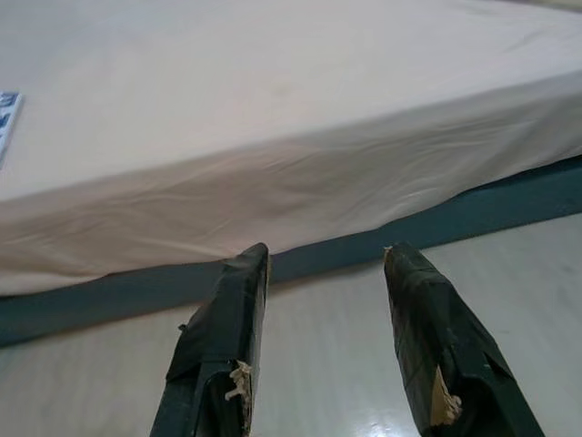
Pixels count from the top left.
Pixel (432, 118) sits 58 cm from the camera.
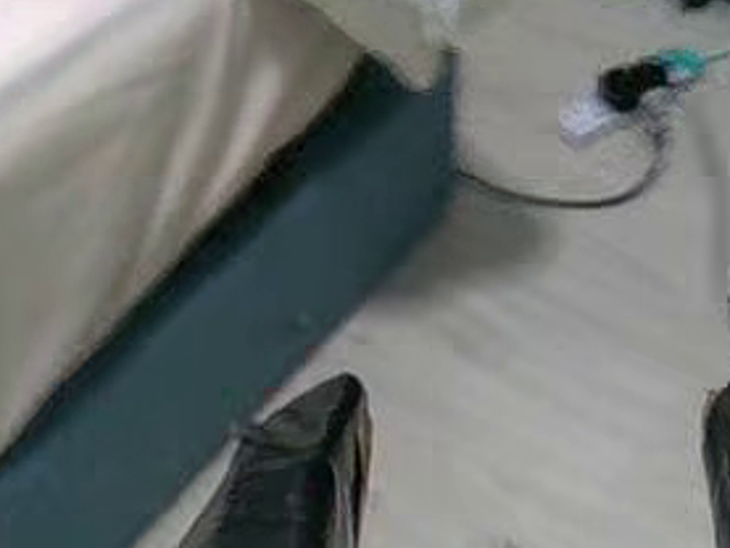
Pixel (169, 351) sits 80 cm from the camera.
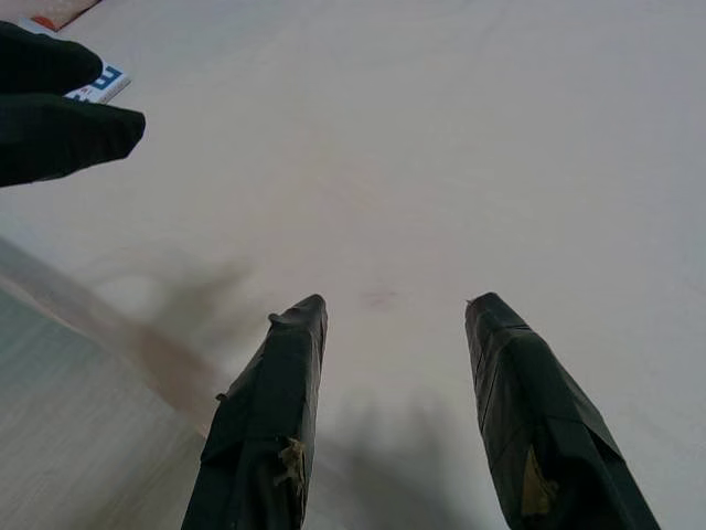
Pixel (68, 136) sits 15 cm from the camera.
